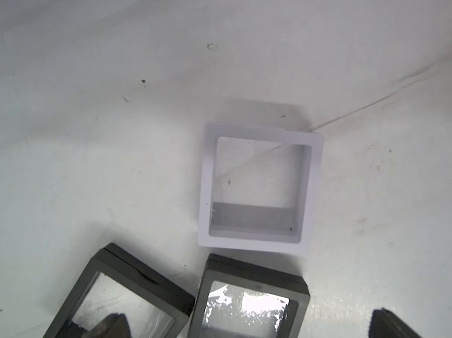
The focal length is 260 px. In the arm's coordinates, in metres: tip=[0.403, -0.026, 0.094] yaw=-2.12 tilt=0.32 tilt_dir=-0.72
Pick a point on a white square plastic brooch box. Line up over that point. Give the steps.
White square plastic brooch box: pixel (245, 226)
Spot straight below the gripper: (234, 246)
Gap right in the image: about 0.007 m
Gap up in the image: about 0.007 m
Image right, in the arm's axes = (cos(yaw), sin(yaw)) = (cos(-2.12), sin(-2.12)) = (-0.522, -0.853)
Image up, in the arm's axes = (-sin(yaw), cos(yaw)) = (0.853, -0.522)
Move = gap right * image right + gap up * image up = 0.007 * (-0.522, -0.853) + 0.007 * (0.853, -0.522) = (0.002, -0.010) m
New position = tip + move = (0.403, -0.026) + (0.002, -0.010) = (0.405, -0.036) m
Distance to move = sqrt(0.002^2 + (-0.010)^2) = 0.010 m
Lined up already (within 0.02 m)? 0.010 < 0.02, so yes
